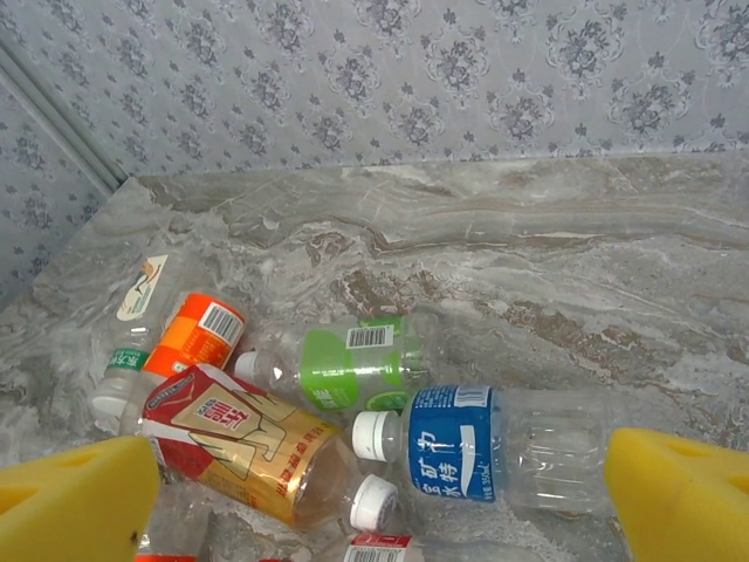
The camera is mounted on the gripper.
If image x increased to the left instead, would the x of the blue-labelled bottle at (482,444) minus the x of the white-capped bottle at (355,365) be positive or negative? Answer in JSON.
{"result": "negative"}

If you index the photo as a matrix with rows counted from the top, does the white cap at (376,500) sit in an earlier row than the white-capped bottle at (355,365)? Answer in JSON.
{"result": "no"}

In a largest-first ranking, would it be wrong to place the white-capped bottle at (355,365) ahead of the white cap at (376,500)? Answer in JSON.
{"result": "no"}

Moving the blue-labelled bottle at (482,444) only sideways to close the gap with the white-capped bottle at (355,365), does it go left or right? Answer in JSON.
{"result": "left"}

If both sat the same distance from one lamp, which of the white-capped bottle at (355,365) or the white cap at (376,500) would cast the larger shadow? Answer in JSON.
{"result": "the white-capped bottle"}

